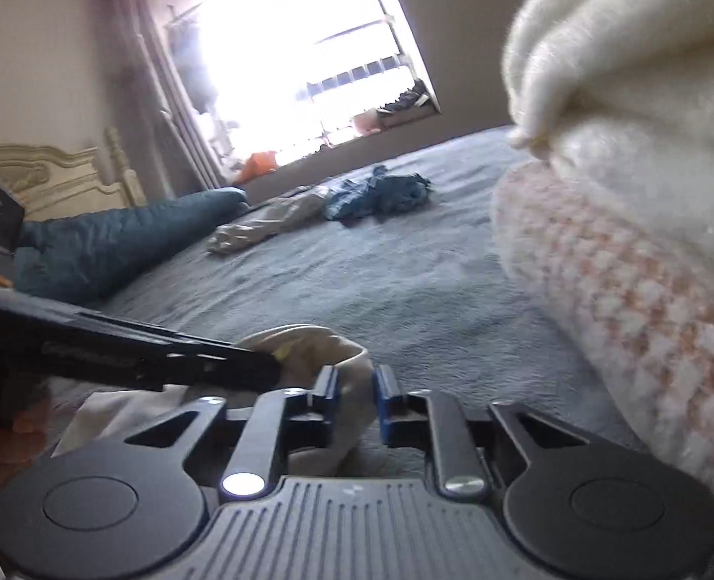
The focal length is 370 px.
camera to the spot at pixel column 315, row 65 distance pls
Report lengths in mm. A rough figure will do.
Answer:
~2622 millimetres
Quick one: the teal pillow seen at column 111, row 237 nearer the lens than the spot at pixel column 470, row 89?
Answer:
Yes
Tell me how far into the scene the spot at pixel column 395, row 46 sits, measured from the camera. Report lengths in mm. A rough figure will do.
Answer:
~2507 millimetres
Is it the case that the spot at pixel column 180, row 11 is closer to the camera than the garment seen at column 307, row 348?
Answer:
No
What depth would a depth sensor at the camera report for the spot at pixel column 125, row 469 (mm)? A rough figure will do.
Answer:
~55 millimetres
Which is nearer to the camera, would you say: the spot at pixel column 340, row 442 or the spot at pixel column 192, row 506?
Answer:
The spot at pixel column 192, row 506
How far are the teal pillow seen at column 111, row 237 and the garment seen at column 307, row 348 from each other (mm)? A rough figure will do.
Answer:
~1178 millimetres
